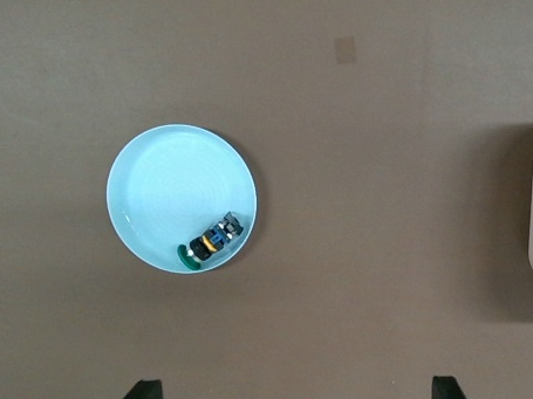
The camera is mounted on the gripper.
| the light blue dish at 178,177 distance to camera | 22.1 inches |
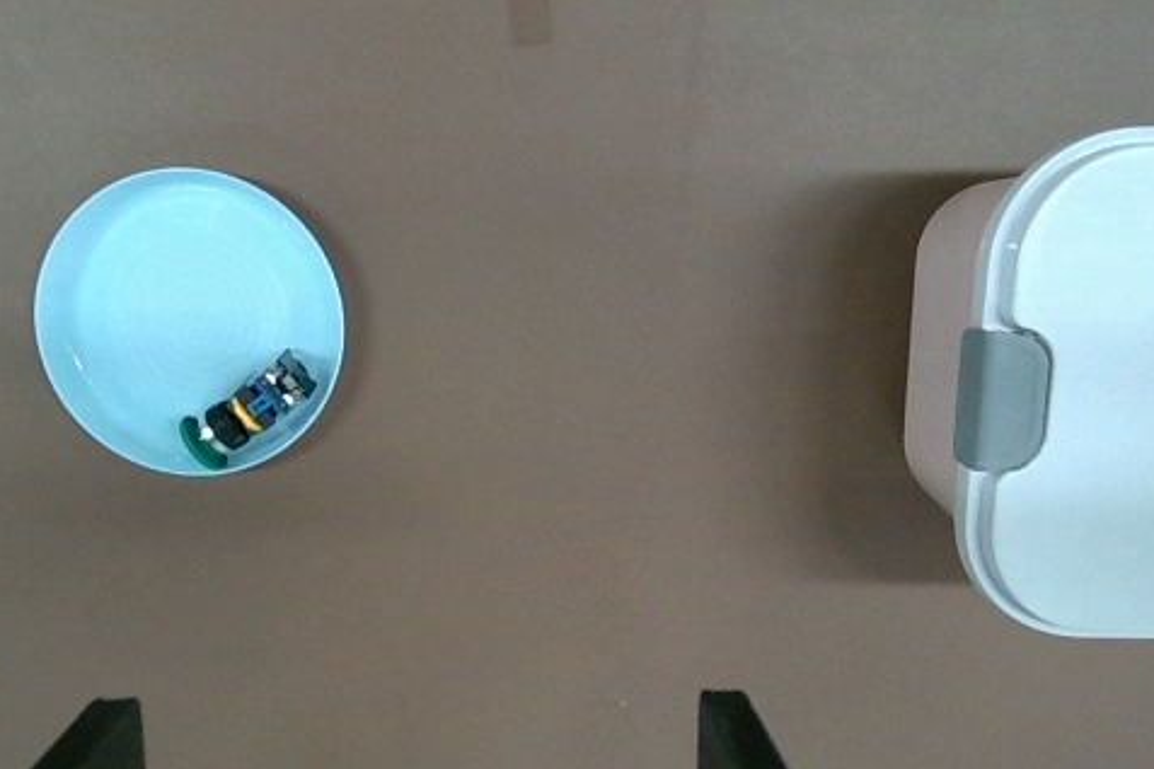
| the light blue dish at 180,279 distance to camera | 22.2 inches |
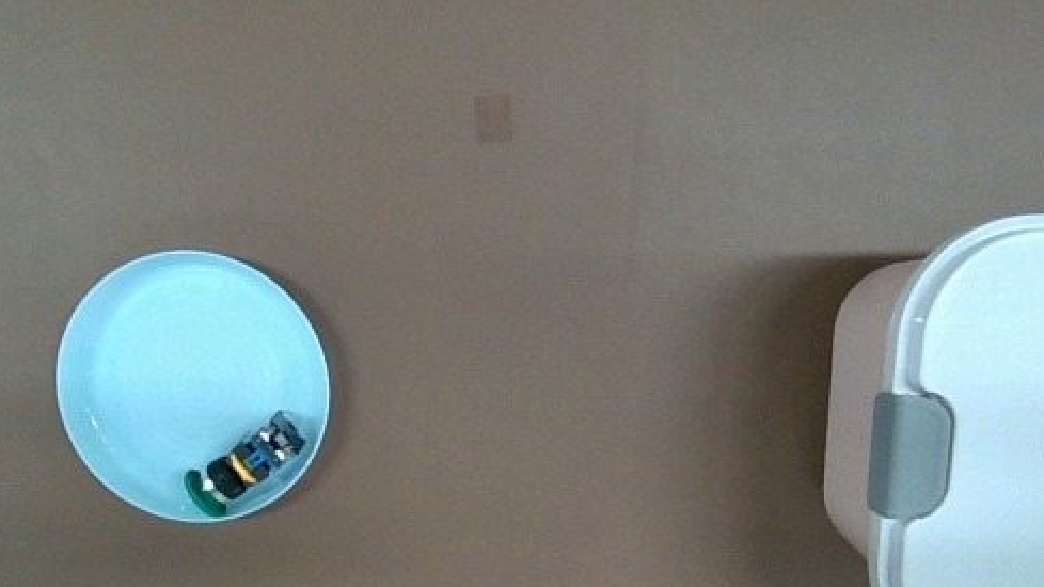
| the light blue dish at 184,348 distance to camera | 22.2 inches |
